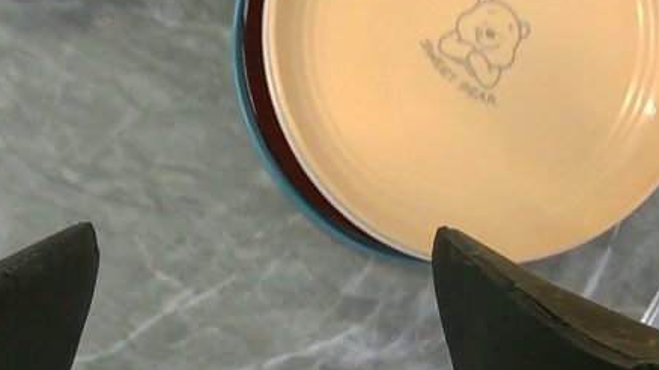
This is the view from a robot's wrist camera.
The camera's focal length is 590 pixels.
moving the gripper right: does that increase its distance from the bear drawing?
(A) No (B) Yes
A
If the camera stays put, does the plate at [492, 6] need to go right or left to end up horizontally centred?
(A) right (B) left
B
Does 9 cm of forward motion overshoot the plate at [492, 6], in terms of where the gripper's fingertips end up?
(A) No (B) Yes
A
